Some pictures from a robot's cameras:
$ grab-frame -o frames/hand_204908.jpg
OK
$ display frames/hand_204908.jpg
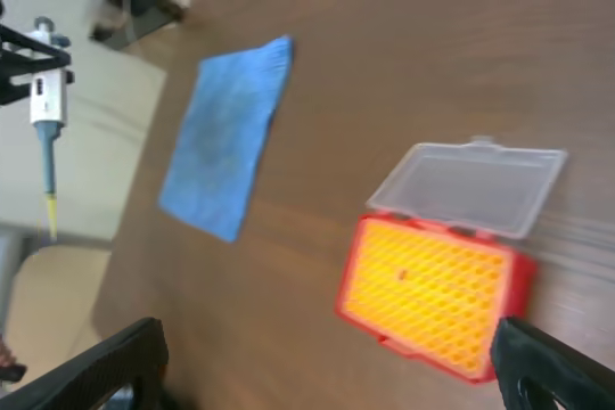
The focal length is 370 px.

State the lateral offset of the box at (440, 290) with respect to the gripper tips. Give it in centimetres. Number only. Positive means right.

7.1

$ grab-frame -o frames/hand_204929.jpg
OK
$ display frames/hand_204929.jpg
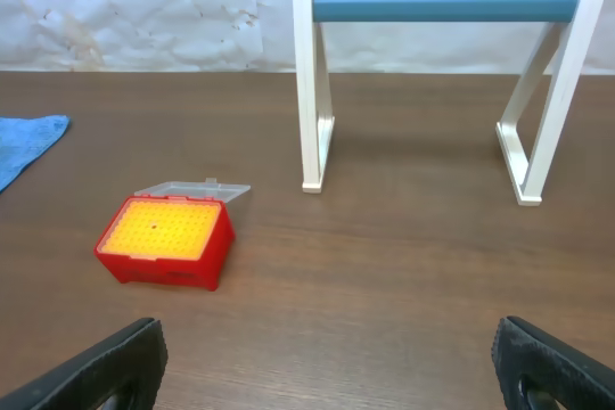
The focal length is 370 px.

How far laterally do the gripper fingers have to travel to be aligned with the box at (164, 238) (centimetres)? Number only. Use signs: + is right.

-17.9

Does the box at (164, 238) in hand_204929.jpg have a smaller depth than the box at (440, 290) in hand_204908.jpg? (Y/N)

N.

